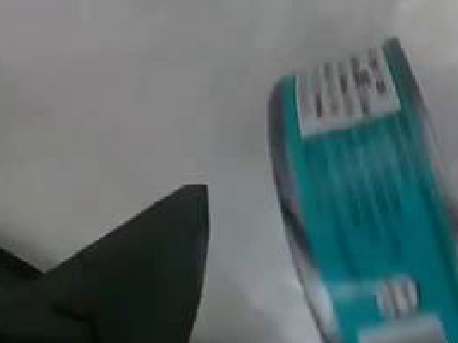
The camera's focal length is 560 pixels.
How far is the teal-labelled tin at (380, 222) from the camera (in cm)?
10.9
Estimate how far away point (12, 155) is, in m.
0.21
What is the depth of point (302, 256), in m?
0.11
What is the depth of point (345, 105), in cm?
11.6
